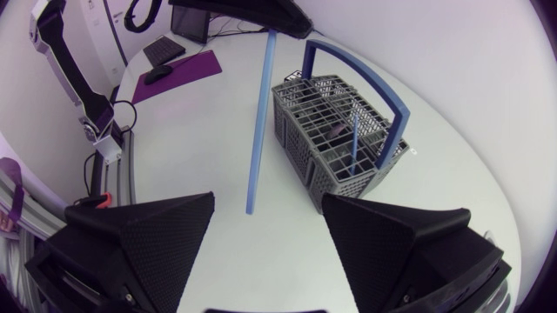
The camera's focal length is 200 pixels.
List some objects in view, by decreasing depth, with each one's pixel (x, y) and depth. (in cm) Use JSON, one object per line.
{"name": "black monitor", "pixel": [191, 23], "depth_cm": 85.2}
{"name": "black keyboard", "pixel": [164, 49], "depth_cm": 81.7}
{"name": "purple mouse pad", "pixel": [203, 64], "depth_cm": 68.3}
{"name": "black computer mouse", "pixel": [158, 72], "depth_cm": 63.1}
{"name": "black monitor", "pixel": [283, 16], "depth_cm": 9.0}

